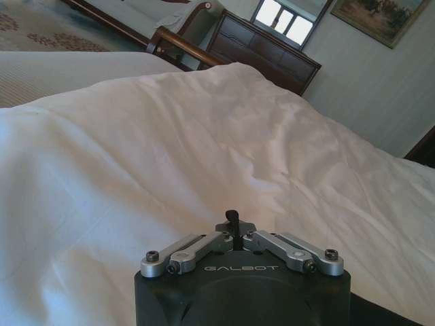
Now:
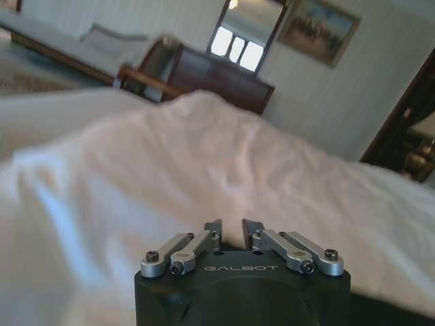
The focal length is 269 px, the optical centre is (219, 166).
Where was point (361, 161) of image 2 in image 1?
[407, 158]
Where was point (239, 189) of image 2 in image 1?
[268, 184]
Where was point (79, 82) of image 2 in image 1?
[117, 45]
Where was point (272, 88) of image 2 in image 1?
[318, 66]
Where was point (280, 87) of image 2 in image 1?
[327, 66]
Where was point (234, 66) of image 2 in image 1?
[279, 37]
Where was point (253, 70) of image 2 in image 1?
[299, 43]
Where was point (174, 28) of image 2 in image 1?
out of view
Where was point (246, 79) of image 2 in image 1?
[290, 54]
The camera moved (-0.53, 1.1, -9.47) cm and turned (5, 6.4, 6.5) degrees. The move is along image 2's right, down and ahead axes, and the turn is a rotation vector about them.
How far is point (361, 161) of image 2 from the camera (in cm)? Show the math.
Same point in image 1: (407, 158)
Lens distortion: small
Without the rotation = (407, 158) rotated by (-5, -6.4, -6.5) degrees = (364, 163)
Shift in x = 364 - 361 = 3 px, too small to triangulate
Depth by eye ≈ 351.5 cm
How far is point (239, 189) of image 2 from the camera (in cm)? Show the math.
Same point in image 1: (268, 184)
Lens distortion: small
Without the rotation = (268, 184) rotated by (-5, -6.4, -6.5) degrees = (241, 203)
Shift in y = 203 - 189 = 14 px
Pixels from centre = 203 - 166 = 37 px
Depth = (focal length × move down - pixels from centre × move ahead) / shift = (269 × 1.1 - 37 × (-9.47)) / 14 = (295.9 - (-350.39)) / 14 = 646.29 / 14 = 46.2 cm
